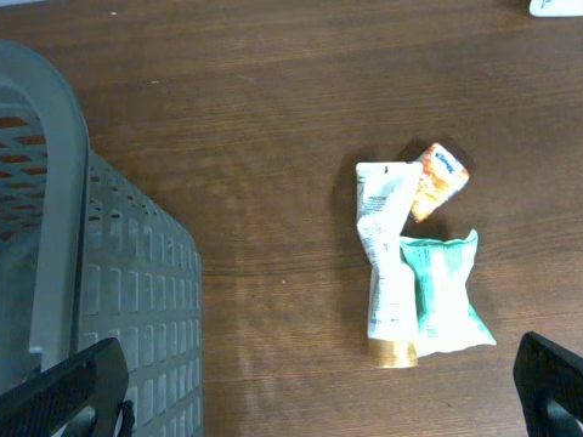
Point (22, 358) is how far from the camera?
~44.5cm
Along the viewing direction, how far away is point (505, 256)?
~40.5cm
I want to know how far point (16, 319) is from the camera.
~45.3cm
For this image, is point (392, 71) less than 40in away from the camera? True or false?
true
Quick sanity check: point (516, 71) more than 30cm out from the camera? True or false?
true
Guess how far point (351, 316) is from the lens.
~42.0cm
